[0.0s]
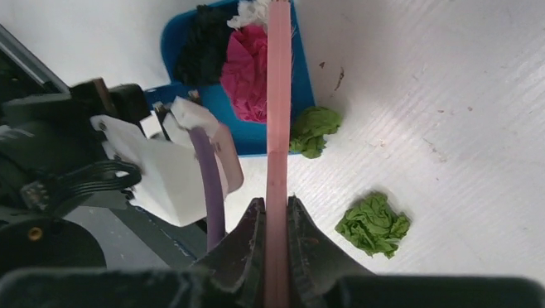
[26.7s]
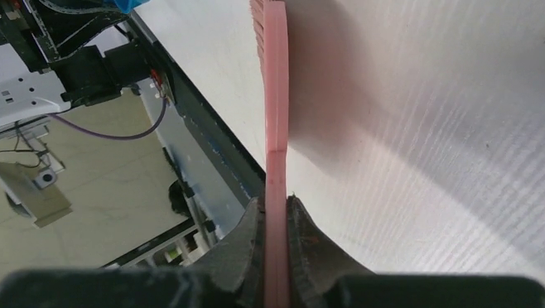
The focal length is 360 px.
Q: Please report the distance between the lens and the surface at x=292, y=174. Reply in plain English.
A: In camera coordinates, the surface at x=292, y=174 has a depth of 0.298 meters.
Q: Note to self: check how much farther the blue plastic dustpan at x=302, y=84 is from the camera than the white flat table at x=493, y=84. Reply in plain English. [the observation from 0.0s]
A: With the white flat table at x=493, y=84 set to zero depth, the blue plastic dustpan at x=302, y=84 sits at 0.065 meters.
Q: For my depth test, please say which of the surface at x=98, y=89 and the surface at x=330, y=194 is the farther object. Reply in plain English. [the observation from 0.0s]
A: Of the surface at x=98, y=89 and the surface at x=330, y=194, the one with the larger depth is the surface at x=330, y=194.
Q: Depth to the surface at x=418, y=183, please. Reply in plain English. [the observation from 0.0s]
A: Along the camera's viewing axis, the surface at x=418, y=183 is 0.257 meters out.
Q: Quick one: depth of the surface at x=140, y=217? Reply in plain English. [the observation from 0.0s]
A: The surface at x=140, y=217 sits 0.498 meters from the camera.
